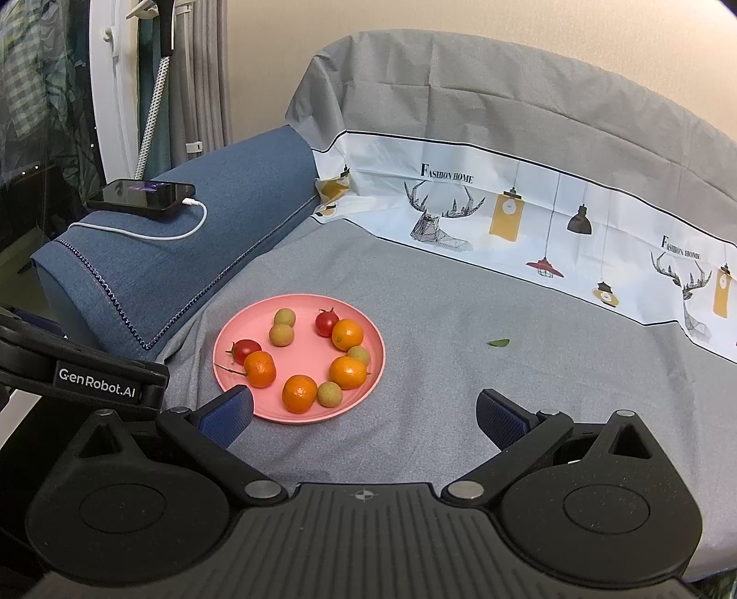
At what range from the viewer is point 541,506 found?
48 mm

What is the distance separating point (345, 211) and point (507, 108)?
419 mm

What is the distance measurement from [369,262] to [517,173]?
0.38 meters

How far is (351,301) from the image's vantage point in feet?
1.64

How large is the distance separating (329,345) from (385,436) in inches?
5.38

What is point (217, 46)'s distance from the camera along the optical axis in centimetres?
77.4

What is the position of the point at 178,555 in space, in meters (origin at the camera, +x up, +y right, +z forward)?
(-0.037, -0.028, 0.036)

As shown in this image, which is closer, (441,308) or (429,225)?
(441,308)

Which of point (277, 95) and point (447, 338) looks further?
point (277, 95)

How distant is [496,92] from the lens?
0.58 meters

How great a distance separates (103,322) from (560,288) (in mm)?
680

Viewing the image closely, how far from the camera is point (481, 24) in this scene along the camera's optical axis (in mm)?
580

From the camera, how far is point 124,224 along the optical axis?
1.080 feet

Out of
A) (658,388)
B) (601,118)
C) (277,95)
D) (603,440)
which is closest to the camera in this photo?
(603,440)

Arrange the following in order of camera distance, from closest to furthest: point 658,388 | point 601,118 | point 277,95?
point 658,388 → point 601,118 → point 277,95

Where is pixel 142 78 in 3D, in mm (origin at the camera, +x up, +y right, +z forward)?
(653, -632, 652)

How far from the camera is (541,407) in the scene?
36.4 centimetres

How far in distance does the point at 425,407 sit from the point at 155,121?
2.799 feet

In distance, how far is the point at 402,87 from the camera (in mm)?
635

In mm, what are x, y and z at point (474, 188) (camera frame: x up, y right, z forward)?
(257, 229, 677)

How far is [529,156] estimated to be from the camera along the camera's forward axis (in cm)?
61.6

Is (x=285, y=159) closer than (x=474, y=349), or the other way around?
(x=474, y=349)
